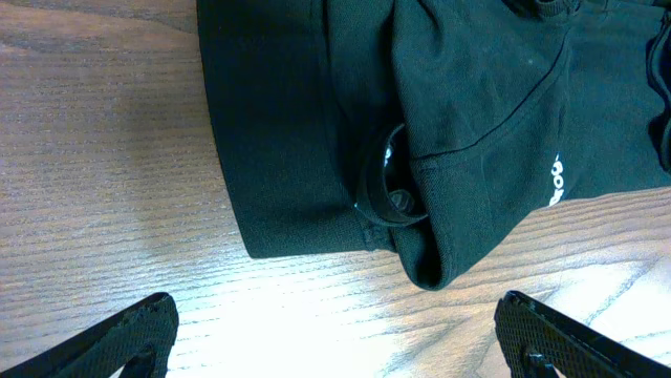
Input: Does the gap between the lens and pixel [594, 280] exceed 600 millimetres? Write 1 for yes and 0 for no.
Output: 0
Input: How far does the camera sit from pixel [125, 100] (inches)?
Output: Its depth is about 6.4 inches.
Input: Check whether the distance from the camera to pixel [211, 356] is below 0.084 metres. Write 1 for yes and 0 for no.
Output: 0
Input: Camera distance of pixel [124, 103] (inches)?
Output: 6.4 inches.
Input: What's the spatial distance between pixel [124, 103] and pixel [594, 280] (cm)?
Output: About 33.4 centimetres, straight-line.
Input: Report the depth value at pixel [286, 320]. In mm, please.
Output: The depth is 188 millimetres.
